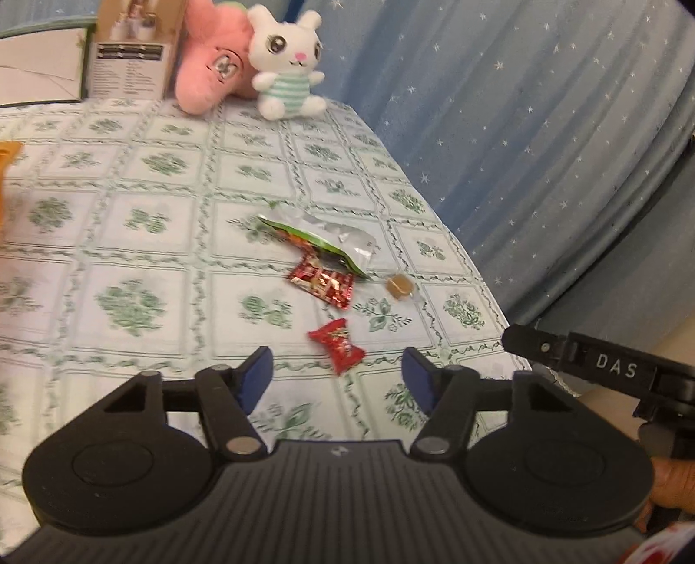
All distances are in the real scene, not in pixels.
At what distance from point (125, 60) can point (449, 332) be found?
1.825 ft

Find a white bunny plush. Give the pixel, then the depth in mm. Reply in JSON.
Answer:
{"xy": [286, 60], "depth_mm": 387}

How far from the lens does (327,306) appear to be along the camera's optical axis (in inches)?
10.20

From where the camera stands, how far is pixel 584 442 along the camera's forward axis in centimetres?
4.9

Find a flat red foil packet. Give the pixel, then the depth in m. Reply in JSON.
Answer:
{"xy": [323, 281], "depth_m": 0.259}

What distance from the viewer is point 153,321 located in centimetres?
19.1

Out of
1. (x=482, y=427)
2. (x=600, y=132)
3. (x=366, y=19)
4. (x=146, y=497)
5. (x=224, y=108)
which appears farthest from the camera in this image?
(x=600, y=132)

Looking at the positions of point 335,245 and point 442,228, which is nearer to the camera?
point 335,245

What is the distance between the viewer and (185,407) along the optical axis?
0.08 meters

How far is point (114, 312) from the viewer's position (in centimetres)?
18.1

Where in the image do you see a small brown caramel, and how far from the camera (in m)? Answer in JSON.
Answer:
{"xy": [399, 285], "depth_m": 0.294}

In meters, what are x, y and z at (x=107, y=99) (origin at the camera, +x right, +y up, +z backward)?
(-0.354, 0.267, -0.345)

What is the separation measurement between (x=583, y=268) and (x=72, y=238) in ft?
4.35

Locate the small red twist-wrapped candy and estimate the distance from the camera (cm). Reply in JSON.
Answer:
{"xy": [338, 351], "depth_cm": 21.8}

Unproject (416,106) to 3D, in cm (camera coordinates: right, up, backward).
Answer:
(19.2, 41.6, -71.1)

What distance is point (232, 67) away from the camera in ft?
1.31

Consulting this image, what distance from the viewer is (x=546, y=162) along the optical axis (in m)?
0.80

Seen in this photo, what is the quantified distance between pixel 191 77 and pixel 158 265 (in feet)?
1.01

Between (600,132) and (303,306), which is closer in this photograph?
(303,306)

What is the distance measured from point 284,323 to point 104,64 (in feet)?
1.54

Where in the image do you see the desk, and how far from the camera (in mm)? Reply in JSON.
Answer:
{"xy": [130, 243], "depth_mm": 220}

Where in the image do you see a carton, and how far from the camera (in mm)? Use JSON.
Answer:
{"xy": [130, 56], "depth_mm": 316}

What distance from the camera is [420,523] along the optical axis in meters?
0.04
